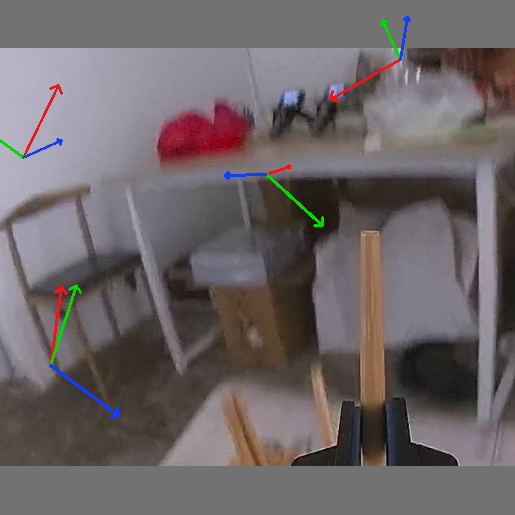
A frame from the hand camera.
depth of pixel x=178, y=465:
0.47 m
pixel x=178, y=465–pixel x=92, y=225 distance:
1.64 m
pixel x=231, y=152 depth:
1.27 m
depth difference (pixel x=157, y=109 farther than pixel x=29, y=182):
0.40 m
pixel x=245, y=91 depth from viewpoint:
2.53 m
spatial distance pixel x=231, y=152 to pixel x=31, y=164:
0.98 m
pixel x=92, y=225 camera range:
1.94 m
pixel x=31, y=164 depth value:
1.73 m
